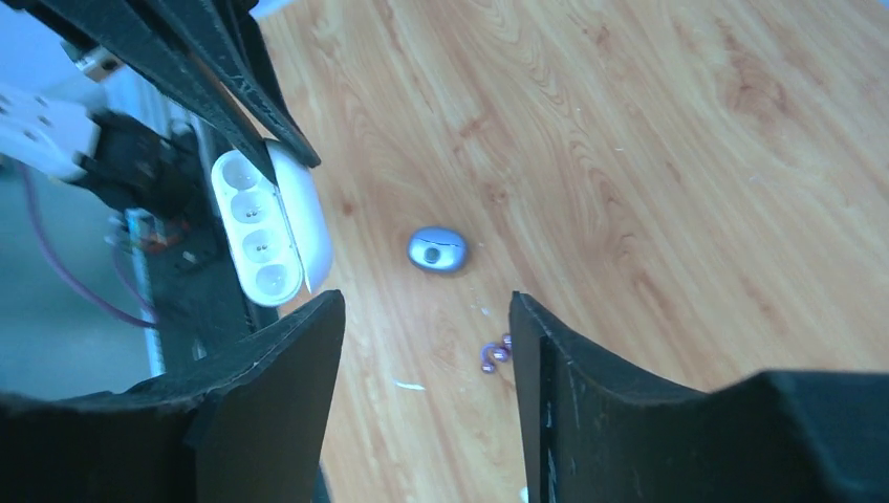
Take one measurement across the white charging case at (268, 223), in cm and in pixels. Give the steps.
Actual span ≈ 4.0 cm
Endpoints: (228, 235), (321, 208)
Span in pixels = √((321 - 228)² + (235 - 208)²) = 97 px
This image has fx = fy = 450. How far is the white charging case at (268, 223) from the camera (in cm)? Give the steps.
Depth = focal length · actual span / span in pixels = 450 · 4.0 / 97 = 18.6 cm
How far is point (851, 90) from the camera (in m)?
0.433
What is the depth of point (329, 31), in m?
0.605
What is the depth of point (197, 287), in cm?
53.4
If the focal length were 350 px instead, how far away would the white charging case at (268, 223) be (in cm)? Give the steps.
Depth = focal length · actual span / span in pixels = 350 · 4.0 / 97 = 14.4 cm
